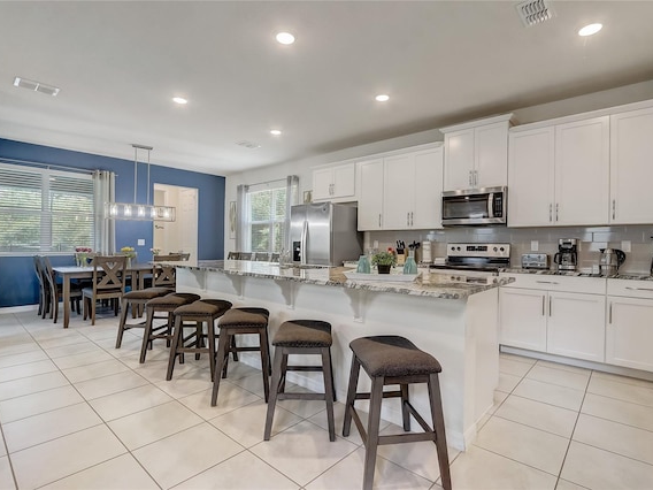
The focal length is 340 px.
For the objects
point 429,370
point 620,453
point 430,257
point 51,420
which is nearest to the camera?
point 429,370

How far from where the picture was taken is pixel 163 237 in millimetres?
8934

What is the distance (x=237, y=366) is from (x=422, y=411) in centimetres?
179

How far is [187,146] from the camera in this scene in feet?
18.4

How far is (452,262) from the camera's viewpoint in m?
4.17

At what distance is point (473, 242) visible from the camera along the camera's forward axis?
4144mm

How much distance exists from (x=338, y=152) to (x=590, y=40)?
144 inches

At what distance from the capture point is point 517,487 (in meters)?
1.56

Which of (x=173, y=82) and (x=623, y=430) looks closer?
(x=623, y=430)

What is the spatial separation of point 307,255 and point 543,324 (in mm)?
3080

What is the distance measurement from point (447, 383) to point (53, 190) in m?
6.70

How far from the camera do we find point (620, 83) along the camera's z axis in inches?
124

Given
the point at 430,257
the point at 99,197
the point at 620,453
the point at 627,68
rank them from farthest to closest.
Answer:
1. the point at 99,197
2. the point at 430,257
3. the point at 627,68
4. the point at 620,453

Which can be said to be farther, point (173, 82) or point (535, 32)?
point (173, 82)

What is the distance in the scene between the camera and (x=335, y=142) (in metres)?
5.21

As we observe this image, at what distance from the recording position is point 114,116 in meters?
4.28

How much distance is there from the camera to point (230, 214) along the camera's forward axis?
26.2ft

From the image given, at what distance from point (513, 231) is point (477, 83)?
1694mm

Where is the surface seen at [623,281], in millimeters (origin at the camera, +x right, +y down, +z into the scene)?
(2544, 309, 2860)

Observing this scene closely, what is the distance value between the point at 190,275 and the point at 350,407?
267 centimetres

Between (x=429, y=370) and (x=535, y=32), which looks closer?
(x=429, y=370)

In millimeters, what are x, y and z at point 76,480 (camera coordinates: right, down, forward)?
(-1169, 1101, 1630)

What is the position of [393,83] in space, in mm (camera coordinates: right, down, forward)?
(645, -1542, 3244)
